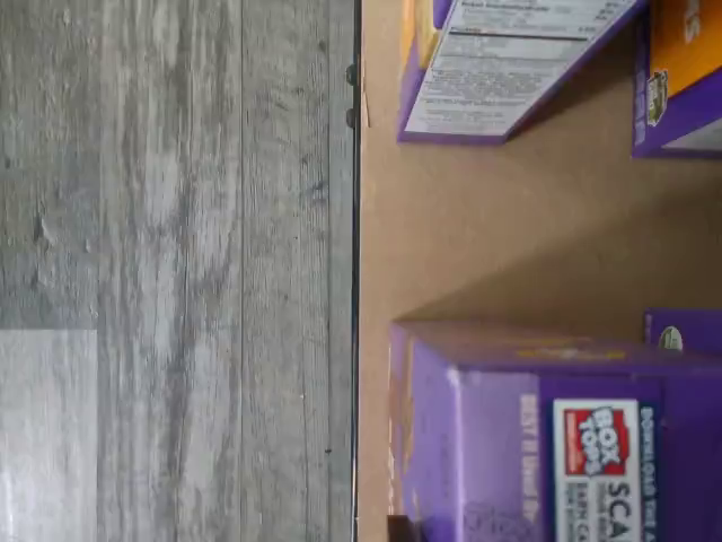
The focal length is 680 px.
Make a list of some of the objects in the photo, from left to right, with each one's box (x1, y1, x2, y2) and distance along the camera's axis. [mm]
purple cardboard box: [398, 0, 646, 145]; 205 mm
purple cardboard box: [633, 0, 722, 158]; 263 mm
purple cardboard box: [644, 308, 722, 356]; 258 mm

